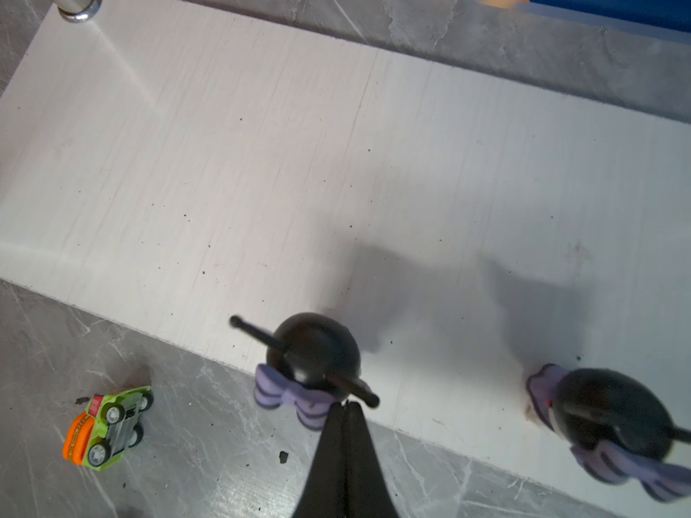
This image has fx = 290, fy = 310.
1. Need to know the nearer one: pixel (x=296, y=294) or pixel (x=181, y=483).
Pixel (x=296, y=294).
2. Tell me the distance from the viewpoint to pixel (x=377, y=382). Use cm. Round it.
15 centimeters.
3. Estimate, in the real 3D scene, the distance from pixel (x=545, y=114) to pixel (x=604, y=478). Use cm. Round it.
17 centimeters.
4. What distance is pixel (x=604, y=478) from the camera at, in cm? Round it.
10 centimeters.
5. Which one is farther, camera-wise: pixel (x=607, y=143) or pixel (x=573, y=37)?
Pixel (x=573, y=37).
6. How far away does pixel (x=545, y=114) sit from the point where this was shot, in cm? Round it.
17 centimeters.
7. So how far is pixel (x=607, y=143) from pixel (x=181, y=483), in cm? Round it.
34 centimeters.
